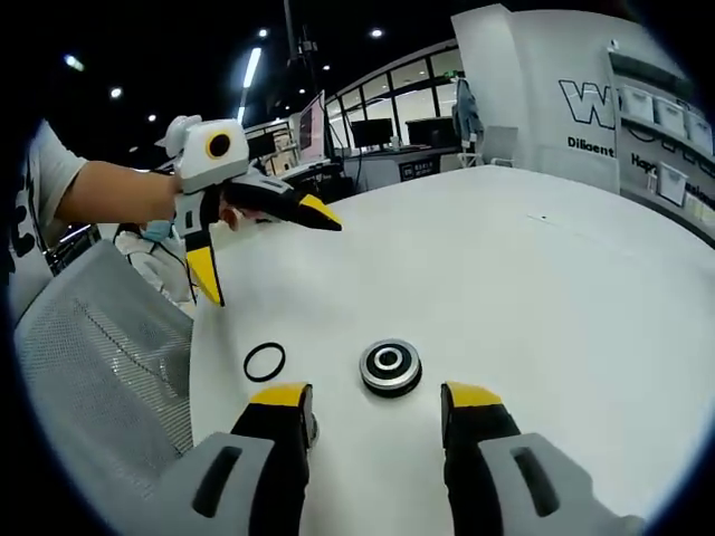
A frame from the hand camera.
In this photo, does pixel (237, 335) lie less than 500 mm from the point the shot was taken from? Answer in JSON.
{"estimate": true}

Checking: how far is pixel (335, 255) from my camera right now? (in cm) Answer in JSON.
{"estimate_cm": 35.2}

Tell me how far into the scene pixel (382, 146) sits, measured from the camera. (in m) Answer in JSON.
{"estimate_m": 2.251}

